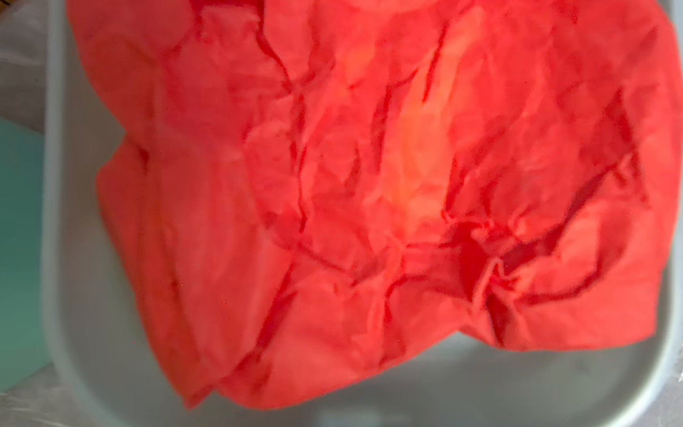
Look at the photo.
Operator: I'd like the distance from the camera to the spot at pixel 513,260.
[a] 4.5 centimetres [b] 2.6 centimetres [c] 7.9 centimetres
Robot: c
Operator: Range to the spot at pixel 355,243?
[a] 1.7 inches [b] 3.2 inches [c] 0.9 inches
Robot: b
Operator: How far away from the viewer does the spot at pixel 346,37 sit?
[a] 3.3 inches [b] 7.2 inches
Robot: a
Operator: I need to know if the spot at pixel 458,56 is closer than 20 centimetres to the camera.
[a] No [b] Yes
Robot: b
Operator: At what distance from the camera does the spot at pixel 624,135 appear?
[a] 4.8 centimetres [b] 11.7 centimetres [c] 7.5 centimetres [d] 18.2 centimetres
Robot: c
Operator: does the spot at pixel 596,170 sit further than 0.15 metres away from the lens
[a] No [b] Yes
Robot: a
